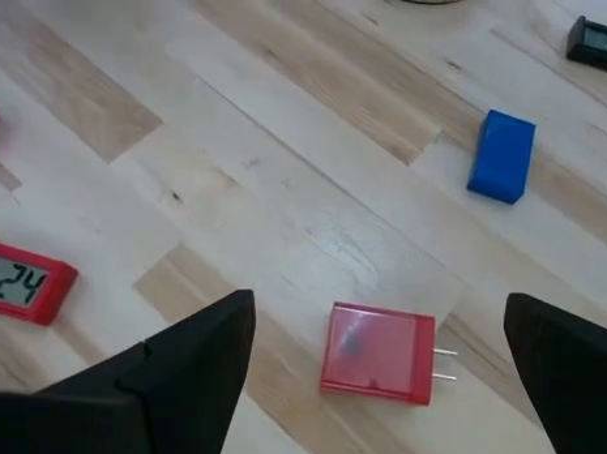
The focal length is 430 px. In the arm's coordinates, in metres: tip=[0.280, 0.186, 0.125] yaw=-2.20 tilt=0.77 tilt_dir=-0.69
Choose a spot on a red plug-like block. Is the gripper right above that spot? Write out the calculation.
Red plug-like block: at (376, 352)
Where the gripper would land: (349, 363)
Offset right in the image ~ 0.014 m
Offset up in the image ~ 0.005 m
Image right, in the arm's axes = (cos(yaw), sin(yaw)) = (cos(-2.20), sin(-2.20)) = (-0.589, -0.808)
Image up, in the arm's axes = (-sin(yaw), cos(yaw)) = (0.808, -0.589)
Move = offset right * image right + offset up * image up = 0.014 * (-0.589, -0.808) + 0.005 * (0.808, -0.589) = (-0.004, -0.014) m
Goal = tip + move = (0.280, 0.186) + (-0.004, -0.014) = (0.276, 0.172) m
Length of the move = sqrt((-0.004)**2 + (-0.014)**2) = 0.015 m
Lined up (within 0.02 m)? 0.015 < 0.02, so yes
